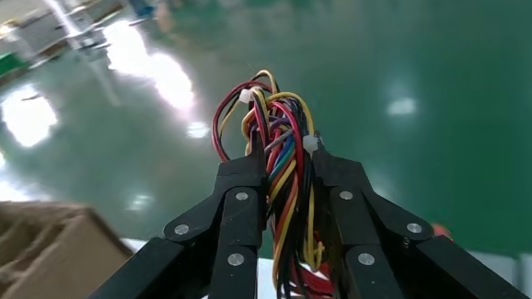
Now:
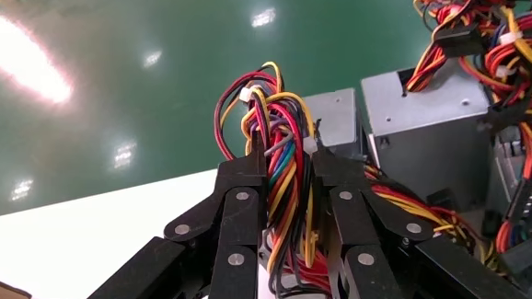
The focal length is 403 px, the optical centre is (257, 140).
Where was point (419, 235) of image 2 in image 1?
on the gripper
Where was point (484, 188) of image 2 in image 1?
out of view
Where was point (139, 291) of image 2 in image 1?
on the gripper
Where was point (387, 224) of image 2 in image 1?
on the gripper
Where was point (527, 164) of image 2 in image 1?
out of view
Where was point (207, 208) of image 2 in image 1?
on the gripper
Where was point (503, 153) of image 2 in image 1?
out of view
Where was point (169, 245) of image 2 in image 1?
on the gripper
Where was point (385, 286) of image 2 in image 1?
on the gripper
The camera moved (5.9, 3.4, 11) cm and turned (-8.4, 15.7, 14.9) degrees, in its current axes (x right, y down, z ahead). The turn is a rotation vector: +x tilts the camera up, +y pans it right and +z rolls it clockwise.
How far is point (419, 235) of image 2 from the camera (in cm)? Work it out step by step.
Same point in image 1: it moves with the camera, so can't triangulate
Depth by eye: about 9.7 cm
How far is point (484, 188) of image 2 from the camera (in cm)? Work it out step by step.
Same point in image 1: out of view, so can't triangulate
Depth by eye: about 33.0 cm
